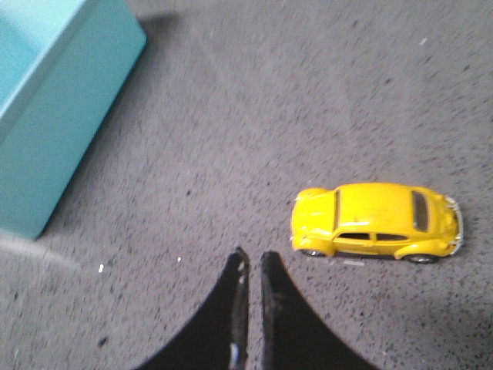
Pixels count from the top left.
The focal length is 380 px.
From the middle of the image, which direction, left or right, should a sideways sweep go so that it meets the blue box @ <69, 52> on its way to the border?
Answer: left
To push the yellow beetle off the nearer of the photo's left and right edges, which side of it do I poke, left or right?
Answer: left
